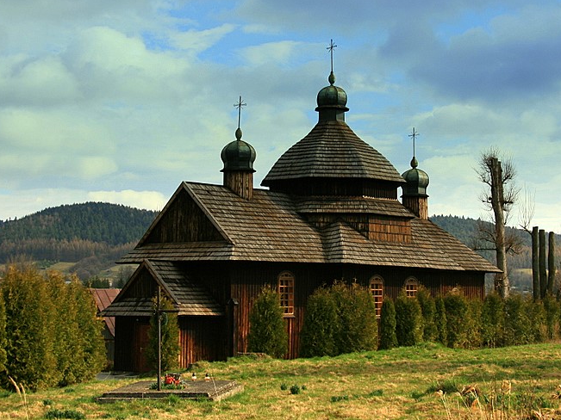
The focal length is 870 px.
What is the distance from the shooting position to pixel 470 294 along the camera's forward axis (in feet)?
119

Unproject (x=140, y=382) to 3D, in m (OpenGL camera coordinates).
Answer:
(-3.23, -3.97, -20.03)

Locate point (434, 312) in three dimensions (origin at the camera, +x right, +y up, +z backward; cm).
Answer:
(576, -385, -3238)

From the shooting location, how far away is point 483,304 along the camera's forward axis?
35170mm

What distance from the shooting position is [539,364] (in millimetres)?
23310

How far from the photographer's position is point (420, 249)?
111 feet

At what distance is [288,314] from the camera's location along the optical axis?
29099 millimetres

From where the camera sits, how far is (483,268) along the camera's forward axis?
36242 mm

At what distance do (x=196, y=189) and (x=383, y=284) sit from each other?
7.71 meters

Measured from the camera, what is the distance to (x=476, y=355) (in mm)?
26762

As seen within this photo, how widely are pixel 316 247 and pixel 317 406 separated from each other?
564 inches

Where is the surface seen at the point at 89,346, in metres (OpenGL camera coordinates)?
(-4.99, -3.56, -22.71)

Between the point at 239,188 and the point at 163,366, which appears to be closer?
the point at 163,366

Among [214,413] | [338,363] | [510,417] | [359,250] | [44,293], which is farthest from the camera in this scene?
[359,250]

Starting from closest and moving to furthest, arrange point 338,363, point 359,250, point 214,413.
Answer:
1. point 214,413
2. point 338,363
3. point 359,250

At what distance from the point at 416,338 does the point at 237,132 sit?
9.87 meters

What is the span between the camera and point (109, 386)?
20649mm

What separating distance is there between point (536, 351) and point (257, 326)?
30.8 feet

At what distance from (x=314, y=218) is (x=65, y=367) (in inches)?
503

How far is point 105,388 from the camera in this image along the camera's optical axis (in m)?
20.1

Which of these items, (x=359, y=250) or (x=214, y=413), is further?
(x=359, y=250)

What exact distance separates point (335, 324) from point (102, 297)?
25100 mm

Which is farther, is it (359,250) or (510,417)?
(359,250)
